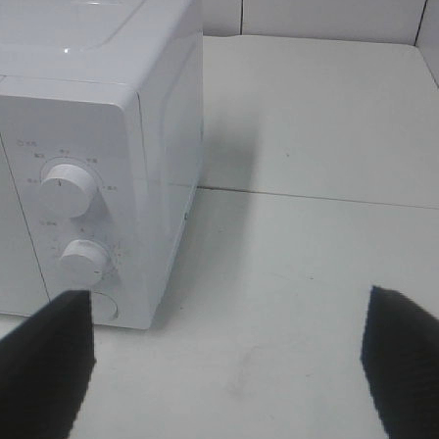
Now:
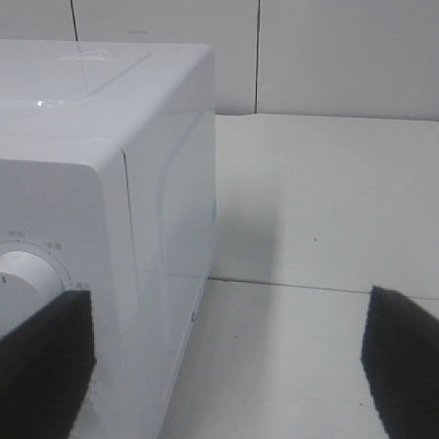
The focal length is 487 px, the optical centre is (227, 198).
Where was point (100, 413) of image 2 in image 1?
[123, 277]
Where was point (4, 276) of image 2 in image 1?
[59, 181]
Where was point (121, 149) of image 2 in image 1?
[137, 92]
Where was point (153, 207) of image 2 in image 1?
[156, 131]
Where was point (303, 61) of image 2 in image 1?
out of view
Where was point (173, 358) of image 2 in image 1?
[171, 246]
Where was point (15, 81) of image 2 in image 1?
[41, 27]
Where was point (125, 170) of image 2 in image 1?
[139, 106]
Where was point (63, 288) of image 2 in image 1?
[98, 190]
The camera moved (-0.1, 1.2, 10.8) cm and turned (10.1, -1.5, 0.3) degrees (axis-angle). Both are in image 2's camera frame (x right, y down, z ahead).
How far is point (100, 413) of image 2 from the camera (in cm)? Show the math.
Same point in image 1: (123, 277)
Lens distortion: small
Corrected for the turn = (123, 277) rotated by (-10.1, 1.5, -0.3) degrees = (133, 369)
Disparity in y = 369 - 413 = -44 px
Pixels from centre = 369 - 198 = 171 px
Depth = (focal length · move down - pixels from centre · move ahead) / disparity = (487 · 1.2 - 171 · 10.8) / (-44) = (584.4 - 1846.8) / (-44) = -1262.4 / (-44) = 28.7 cm
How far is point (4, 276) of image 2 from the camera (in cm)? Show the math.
Same point in image 1: (59, 181)
Lens distortion: small
Corrected for the turn = (59, 181) rotated by (-10.1, 1.5, -0.3) degrees = (72, 268)
Disparity in x = 72 - 4 = 68 px
Pixels from centre = 72 - 227 = -155 px
Depth = (focal length · move right - pixels from centre · move ahead) / disparity = (487 · (-0.1) - (-155) · 10.8) / 68 = (-48.7 - (-1674)) / 68 = 1625.3 / 68 = 23.9 cm
